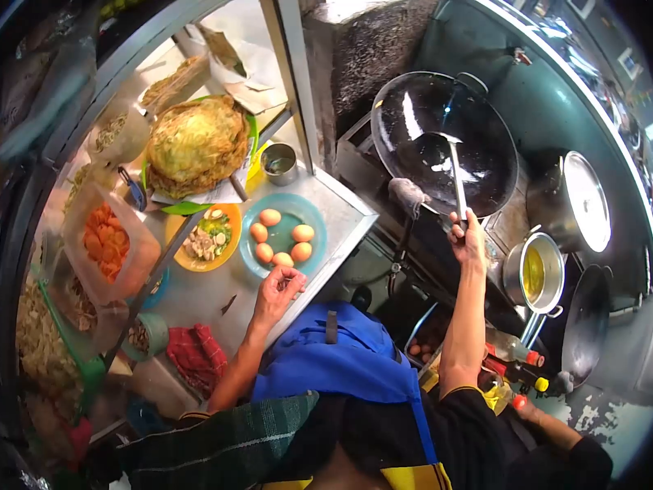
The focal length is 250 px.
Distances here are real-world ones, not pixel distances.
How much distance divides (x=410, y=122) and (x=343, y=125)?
204 millimetres

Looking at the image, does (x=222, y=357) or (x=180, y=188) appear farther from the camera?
(x=222, y=357)

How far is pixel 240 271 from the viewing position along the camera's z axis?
61.9 cm

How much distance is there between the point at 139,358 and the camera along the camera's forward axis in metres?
0.535

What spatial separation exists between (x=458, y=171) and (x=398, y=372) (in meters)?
0.507

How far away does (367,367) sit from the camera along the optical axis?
1.044 ft

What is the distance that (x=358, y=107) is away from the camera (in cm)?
67.8

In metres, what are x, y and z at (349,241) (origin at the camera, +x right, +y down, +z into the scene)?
(0.057, -0.010, 0.632)

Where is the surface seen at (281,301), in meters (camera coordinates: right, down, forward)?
(-0.082, 0.104, 0.446)

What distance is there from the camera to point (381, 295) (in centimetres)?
130.3

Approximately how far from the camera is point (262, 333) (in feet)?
1.402

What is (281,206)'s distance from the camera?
62.9 centimetres

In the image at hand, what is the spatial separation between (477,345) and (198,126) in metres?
0.567

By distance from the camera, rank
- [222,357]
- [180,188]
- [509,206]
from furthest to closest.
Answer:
1. [509,206]
2. [222,357]
3. [180,188]

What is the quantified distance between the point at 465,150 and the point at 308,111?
56.9cm

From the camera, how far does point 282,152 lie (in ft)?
2.129

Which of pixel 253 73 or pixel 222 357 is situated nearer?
pixel 253 73

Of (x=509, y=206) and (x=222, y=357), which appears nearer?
(x=222, y=357)

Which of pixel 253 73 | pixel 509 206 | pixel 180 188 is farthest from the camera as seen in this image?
pixel 509 206

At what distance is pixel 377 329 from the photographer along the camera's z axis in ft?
1.875

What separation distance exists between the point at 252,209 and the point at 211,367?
44.1 cm

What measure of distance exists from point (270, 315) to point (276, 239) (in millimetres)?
238

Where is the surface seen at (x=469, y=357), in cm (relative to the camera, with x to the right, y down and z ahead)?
(25.6, 19.2, 35.5)
